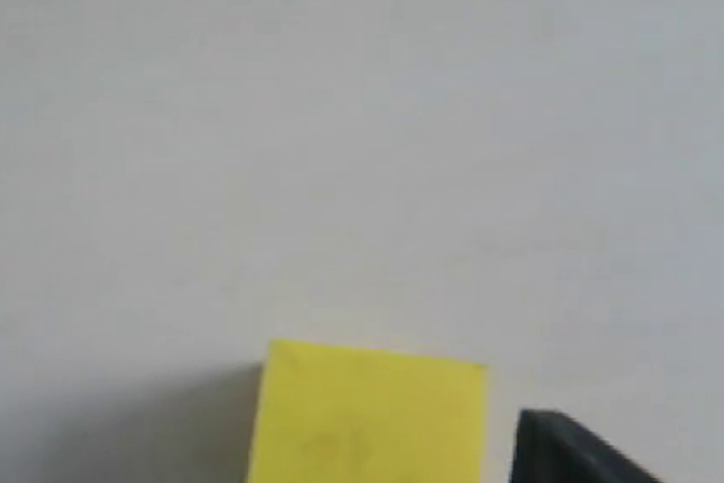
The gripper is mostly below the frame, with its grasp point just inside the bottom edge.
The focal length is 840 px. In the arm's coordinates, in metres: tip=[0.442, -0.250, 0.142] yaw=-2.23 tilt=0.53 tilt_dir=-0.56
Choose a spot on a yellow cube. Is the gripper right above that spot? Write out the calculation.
Yellow cube: at (368, 435)
Where the gripper would land: (279, 431)
Error right in the picture ≈ 0.024 m
Error up in the picture ≈ -0.002 m
Picture right, in the arm's axes = (cos(yaw), sin(yaw)) = (cos(-2.23), sin(-2.23)) = (-0.612, -0.790)
Picture up, in the arm's axes = (-sin(yaw), cos(yaw)) = (0.790, -0.612)
Move = error right × picture right + error up × picture up = 0.024 × (-0.612, -0.790) + (-0.002) × (0.790, -0.612) = (-0.016, -0.018) m
New position = tip + move = (0.442, -0.250) + (-0.016, -0.018) = (0.426, -0.268) m
Length of the move = √((-0.016)² + (-0.018)²) = 0.024 m
Lined up (within 0.02 m)? 0.024 ≥ 0.02, so no
